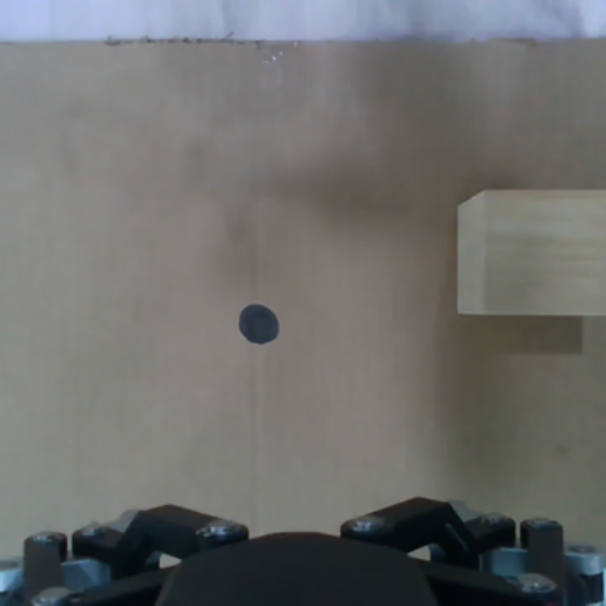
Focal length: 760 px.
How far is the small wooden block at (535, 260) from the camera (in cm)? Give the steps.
Physical size ≈ 5.8 cm
Opposite edges: (535, 191), (535, 313)
Size in the image = 313 - 191 = 122 px
Distance = focal length · physical size / size in the image = 760 · 5.8 / 122 = 36.1 cm
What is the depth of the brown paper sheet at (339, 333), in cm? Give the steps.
Physical size ≈ 26.3 cm
Opposite edges: (339, 44), (339, 520)
Size in the image = 520 - 44 = 476 px
Distance = focal length · physical size / size in the image = 760 · 26.3 / 476 = 42.0 cm
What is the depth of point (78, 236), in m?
0.417
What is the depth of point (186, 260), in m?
0.418
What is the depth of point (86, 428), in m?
0.417
